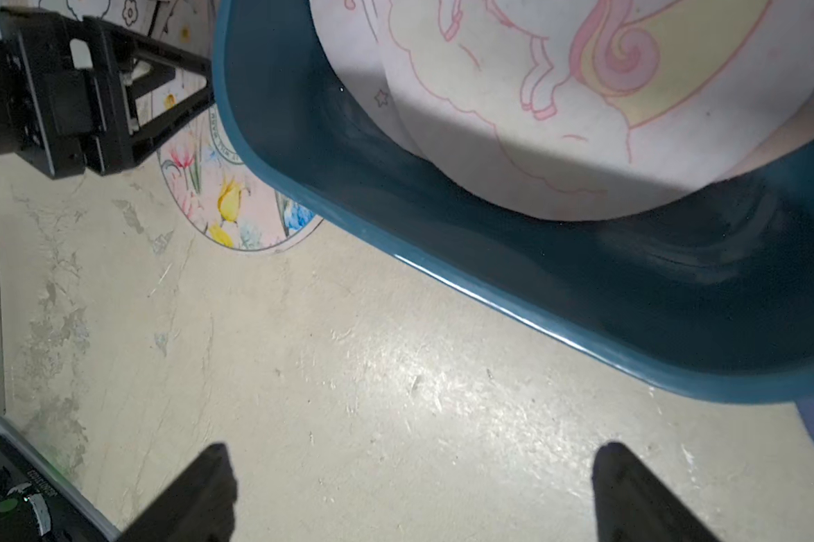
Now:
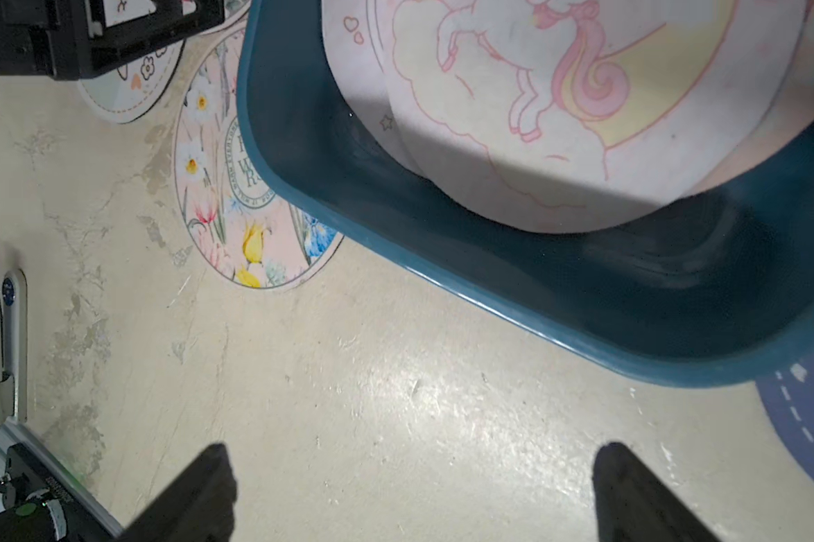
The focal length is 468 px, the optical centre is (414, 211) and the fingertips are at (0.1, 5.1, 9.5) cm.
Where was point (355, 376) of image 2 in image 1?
[351, 371]
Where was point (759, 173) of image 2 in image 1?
[805, 154]
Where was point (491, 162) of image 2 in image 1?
[500, 142]
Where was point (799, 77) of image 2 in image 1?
out of view
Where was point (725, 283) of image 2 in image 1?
[765, 279]
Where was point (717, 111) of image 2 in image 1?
[759, 85]
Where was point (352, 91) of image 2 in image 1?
[343, 63]
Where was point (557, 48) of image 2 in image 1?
[576, 13]
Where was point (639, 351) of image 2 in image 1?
[666, 358]
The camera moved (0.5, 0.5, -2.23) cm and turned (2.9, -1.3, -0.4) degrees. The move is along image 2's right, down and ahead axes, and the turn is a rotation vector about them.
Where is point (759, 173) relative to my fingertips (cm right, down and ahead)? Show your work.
Match in image 1: (805, 154)
Lens distortion: small
Without the rotation = (805, 154) rotated by (-2.9, 1.3, 0.4) degrees = (822, 180)
Shift in x = 822 - 759 = 63 px
Pixels from centre = 822 - 414 = 408 px
Depth = (focal length · move right - pixels from centre · move ahead) / shift = (468 · 0.5 - 408 · (-2.23)) / 63 = (234 - (-909.84)) / 63 = 1143.84 / 63 = 18.2 cm
Right of the camera = (x - centre x) · depth / focal length = (759 - 414) · 18.2 / 468 = 13.4 cm
Down from the camera = (y - centre y) · depth / focal length = (173 - 211) · 18.2 / 468 = -1.5 cm
From the fingertips = (right, down, depth) - fingertips = (13.4, -1.5, 18.2) - (0.1, 5.1, 9.5) = (13.3, -6.6, 8.7) cm
Between the fingers? no
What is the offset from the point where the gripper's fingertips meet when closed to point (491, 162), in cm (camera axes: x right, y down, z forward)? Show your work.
Match in image 1: (500, 142)
Lens distortion: small
Without the rotation = (500, 142) rotated by (-2.9, 1.3, 0.4) degrees = (511, 166)
Shift in x = 511 - 491 = 20 px
Pixels from centre = 511 - 414 = 97 px
Depth = (focal length · move right - pixels from centre · move ahead) / shift = (468 · 0.5 - 97 · (-2.23)) / 20 = (234 - (-216.31)) / 20 = 450.31 / 20 = 22.5 cm
Right of the camera ≈ 3.7 cm
Down from the camera ≈ -2.2 cm
From the fingertips = (right, down, depth) - fingertips = (3.7, -2.2, 22.5) - (0.1, 5.1, 9.5) = (3.6, -7.3, 13.0) cm
Between the fingers? no
